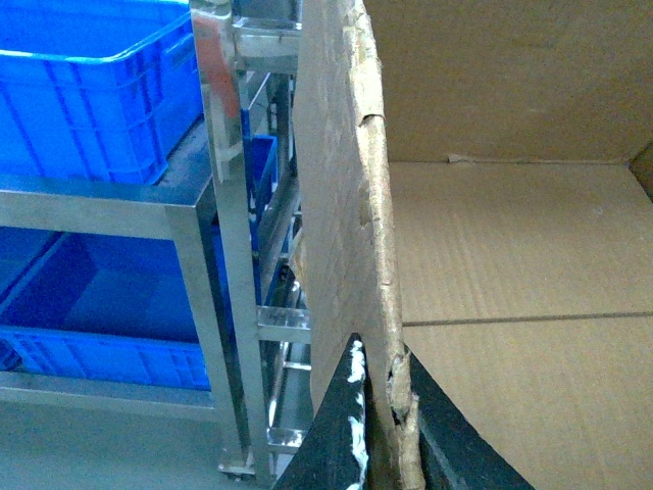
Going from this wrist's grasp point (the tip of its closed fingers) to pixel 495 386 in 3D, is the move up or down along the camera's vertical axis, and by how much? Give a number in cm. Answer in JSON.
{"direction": "down", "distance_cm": 6.1}

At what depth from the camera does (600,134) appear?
341mm

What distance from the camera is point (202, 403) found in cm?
83.1

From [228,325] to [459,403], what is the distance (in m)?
0.52

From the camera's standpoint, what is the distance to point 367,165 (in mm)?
87

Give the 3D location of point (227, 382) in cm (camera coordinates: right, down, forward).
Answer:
(-20.6, 23.7, 76.0)

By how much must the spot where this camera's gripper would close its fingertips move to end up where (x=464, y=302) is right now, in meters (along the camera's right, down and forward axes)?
(0.079, 0.011, 0.187)

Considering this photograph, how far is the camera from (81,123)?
48.4 centimetres

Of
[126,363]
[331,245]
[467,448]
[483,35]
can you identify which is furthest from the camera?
[126,363]

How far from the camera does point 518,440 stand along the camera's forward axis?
0.25m

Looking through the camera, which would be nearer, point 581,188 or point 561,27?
point 561,27

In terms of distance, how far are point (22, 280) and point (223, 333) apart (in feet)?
1.56

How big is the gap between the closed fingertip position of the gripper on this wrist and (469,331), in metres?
0.20

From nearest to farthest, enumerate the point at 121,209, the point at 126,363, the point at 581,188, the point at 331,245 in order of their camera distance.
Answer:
1. the point at 331,245
2. the point at 581,188
3. the point at 121,209
4. the point at 126,363

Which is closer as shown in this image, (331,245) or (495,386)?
(331,245)

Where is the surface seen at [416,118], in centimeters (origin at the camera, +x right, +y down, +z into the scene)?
(5.9, -10.3, 31.0)

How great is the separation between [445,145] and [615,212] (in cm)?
15.6

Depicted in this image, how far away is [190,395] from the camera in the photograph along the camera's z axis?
2.761 ft

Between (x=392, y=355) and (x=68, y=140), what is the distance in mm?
562

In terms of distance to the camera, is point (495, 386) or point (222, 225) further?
point (222, 225)

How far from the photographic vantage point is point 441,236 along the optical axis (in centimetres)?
31.5

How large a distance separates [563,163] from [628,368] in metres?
0.18

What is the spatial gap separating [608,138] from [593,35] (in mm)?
118

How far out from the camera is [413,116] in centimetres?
30.9

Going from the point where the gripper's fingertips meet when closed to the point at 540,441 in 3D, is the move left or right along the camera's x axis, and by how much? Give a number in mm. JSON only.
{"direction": "right", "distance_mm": 113}

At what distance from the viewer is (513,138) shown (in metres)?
0.34

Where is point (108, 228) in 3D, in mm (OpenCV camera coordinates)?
(-294, -34, 525)
